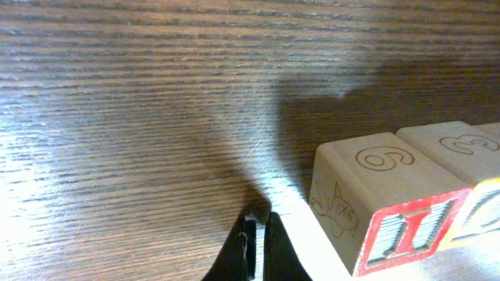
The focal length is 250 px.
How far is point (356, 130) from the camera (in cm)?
8.6
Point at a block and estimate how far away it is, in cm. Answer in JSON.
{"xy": [387, 198], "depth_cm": 6.3}
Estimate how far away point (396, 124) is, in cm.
8.9
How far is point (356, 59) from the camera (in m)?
0.072
